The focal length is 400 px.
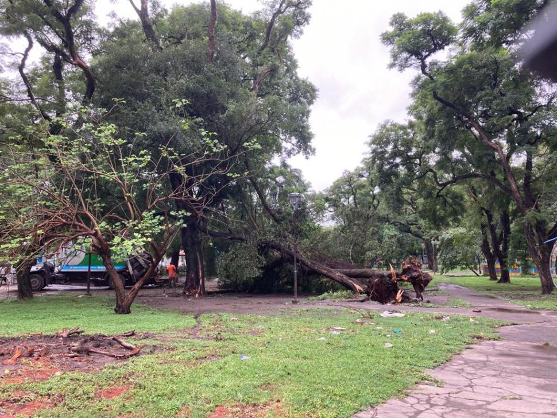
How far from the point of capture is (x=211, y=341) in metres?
6.66

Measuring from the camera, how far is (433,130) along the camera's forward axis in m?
18.9

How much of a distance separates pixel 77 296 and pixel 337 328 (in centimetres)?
1192

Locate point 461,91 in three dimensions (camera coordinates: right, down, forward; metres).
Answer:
(7.60, -4.85, 16.58)

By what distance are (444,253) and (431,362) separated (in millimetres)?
31635

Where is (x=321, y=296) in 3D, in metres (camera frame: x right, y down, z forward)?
(1.65, 3.38, 15.48)

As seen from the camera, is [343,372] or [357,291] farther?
[357,291]

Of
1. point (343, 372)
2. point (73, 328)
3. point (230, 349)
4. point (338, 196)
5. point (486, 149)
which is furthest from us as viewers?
point (338, 196)

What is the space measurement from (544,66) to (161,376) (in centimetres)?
1505

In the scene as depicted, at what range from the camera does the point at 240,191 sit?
17.2m

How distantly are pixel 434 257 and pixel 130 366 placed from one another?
41859 millimetres

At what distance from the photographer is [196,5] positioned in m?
17.6

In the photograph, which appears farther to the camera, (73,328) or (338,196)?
(338,196)

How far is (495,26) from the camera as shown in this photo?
48.1 ft

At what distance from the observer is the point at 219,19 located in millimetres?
17641

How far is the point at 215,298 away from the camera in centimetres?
1595

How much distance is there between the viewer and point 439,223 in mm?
23500

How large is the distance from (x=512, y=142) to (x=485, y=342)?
13576mm

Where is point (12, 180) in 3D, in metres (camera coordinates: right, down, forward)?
(-6.40, -0.69, 9.65)

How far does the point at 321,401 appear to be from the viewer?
3.87 metres

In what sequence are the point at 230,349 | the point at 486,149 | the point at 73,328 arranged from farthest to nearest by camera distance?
the point at 486,149 > the point at 73,328 > the point at 230,349

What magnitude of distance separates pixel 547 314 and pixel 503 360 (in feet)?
20.8
